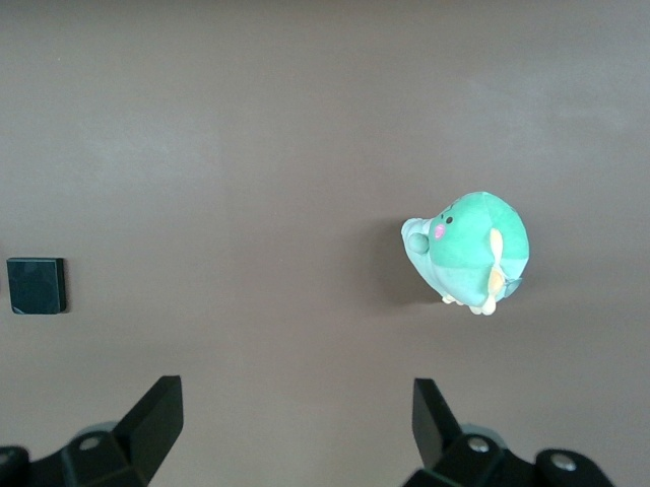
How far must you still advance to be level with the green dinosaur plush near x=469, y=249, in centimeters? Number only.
24.3

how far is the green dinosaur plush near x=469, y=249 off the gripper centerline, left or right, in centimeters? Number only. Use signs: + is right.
15.9

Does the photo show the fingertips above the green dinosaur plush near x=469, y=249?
no

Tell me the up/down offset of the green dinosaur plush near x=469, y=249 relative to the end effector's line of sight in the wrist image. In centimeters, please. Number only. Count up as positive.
2.8

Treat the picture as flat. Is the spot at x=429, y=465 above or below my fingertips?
below

